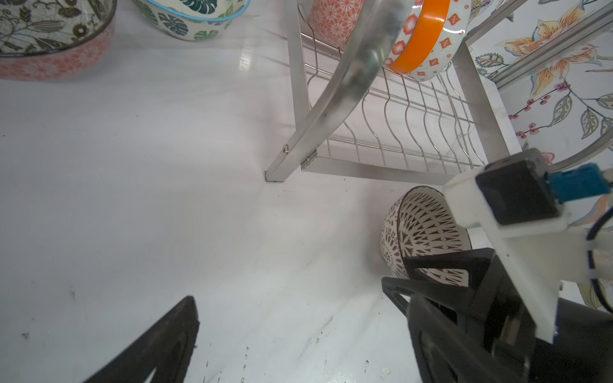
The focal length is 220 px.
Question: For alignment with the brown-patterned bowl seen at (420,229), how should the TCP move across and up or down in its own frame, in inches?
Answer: right by 5.3 inches, then down by 2.6 inches

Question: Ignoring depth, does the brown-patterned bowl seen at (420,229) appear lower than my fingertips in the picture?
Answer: no

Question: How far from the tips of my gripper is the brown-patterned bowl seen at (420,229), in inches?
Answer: 8.1 inches

